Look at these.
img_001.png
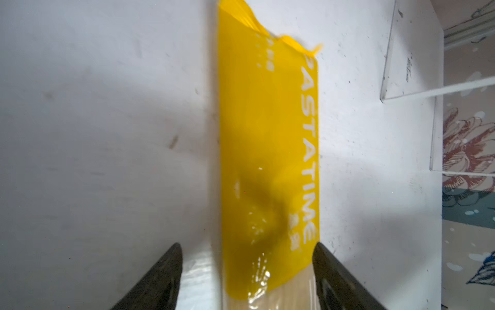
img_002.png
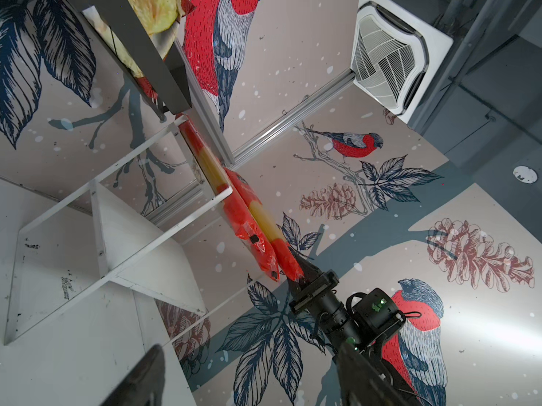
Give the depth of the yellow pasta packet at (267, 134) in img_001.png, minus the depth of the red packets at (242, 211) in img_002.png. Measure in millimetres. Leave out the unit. -215
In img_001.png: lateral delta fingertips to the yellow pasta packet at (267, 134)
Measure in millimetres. 15 to the right
